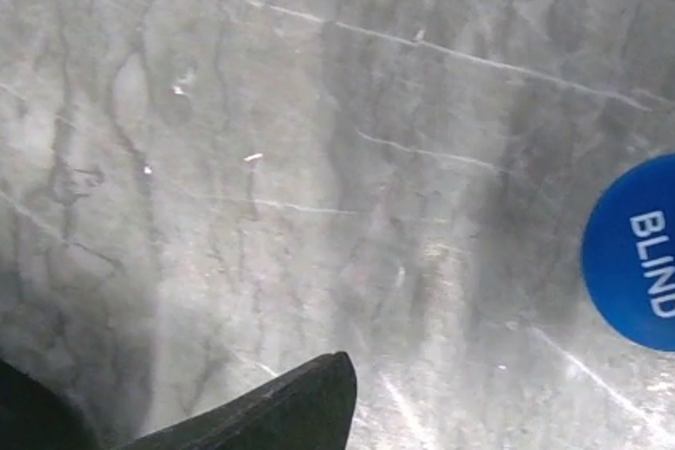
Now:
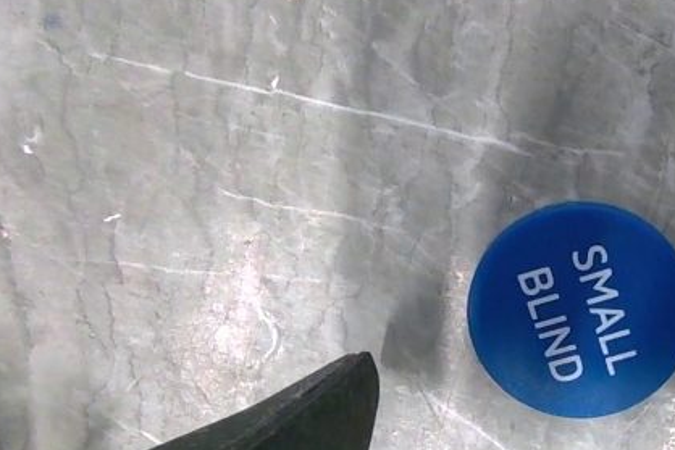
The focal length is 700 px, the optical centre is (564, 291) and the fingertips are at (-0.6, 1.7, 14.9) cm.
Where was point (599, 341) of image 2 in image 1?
out of view
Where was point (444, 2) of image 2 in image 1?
out of view
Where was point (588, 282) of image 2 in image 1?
out of view
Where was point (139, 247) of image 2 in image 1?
[276, 186]
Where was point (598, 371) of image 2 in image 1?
out of view
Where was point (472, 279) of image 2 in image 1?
[587, 222]
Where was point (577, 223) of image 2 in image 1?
out of view
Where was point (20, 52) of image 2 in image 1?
out of view
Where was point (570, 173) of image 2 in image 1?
out of view
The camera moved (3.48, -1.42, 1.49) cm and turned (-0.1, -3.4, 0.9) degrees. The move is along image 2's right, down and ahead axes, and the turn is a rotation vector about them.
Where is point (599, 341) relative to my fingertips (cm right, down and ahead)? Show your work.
Match in image 1: out of view, so can't triangulate
Depth by eye ≈ 15.0 cm
Right of the camera = (x - centre x) * depth / focal length = (599 - 564) * 15.0 / 700 = 0.8 cm
Down from the camera = (y - centre y) * depth / focal length = (341 - 291) * 15.0 / 700 = 1.1 cm
From the fingertips = (right, down, depth) - fingertips = (0.8, 1.1, 15.0) - (-0.6, 1.7, 14.9) = (1.4, -0.6, 0.1) cm
Between the fingers? maybe
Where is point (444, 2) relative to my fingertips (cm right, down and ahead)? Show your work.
Match in image 1: out of view, so can't triangulate
Depth by eye ≈ 13.4 cm
Right of the camera = (x - centre x) * depth / focal length = (444 - 564) * 13.4 / 700 = -2.3 cm
Down from the camera = (y - centre y) * depth / focal length = (2 - 291) * 13.4 / 700 = -5.5 cm
From the fingertips = (right, down, depth) - fingertips = (-2.3, -5.5, 13.4) - (-0.6, 1.7, 14.9) = (-1.7, -7.2, -1.5) cm
Between the fingers? no
